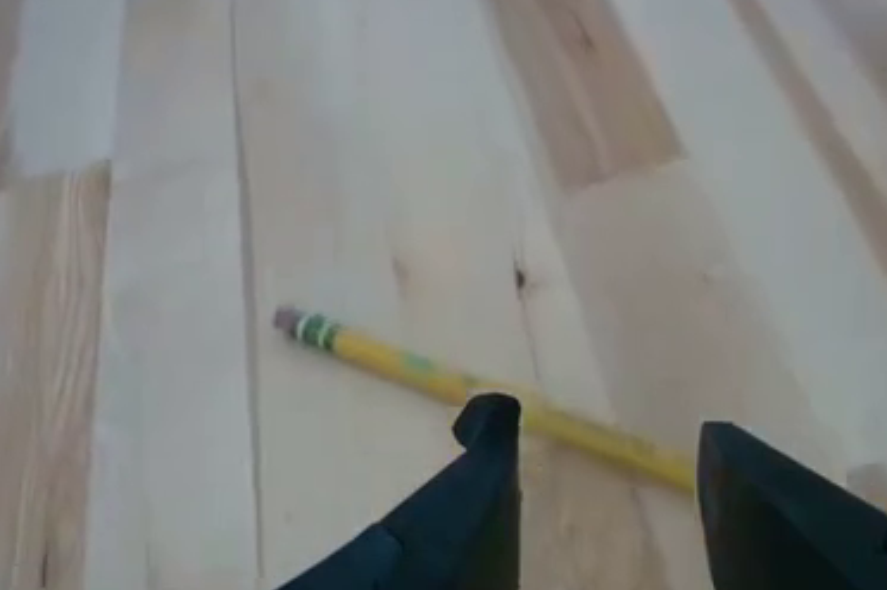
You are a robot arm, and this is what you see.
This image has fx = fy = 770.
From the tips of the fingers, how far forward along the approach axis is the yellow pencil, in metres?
0.082m.
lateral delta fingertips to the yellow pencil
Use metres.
Left: 0.035m.
